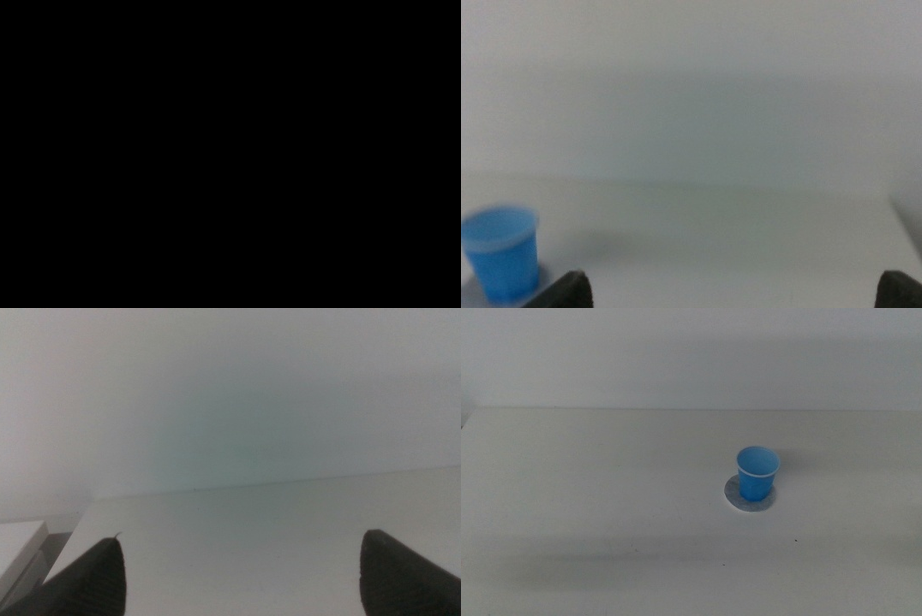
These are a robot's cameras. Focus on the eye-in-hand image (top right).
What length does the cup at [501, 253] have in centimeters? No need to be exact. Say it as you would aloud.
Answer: Nine centimetres
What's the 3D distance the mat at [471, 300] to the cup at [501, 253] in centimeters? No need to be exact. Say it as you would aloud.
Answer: Eight centimetres
